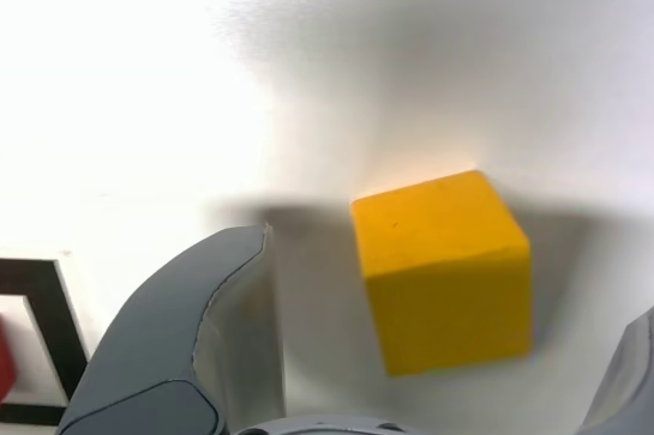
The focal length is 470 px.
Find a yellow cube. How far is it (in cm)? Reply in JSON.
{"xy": [444, 249], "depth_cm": 11.6}
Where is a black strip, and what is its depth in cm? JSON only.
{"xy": [30, 278], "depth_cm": 17.8}
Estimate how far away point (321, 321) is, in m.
0.18
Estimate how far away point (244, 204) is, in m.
0.15
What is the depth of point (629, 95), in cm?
12.4
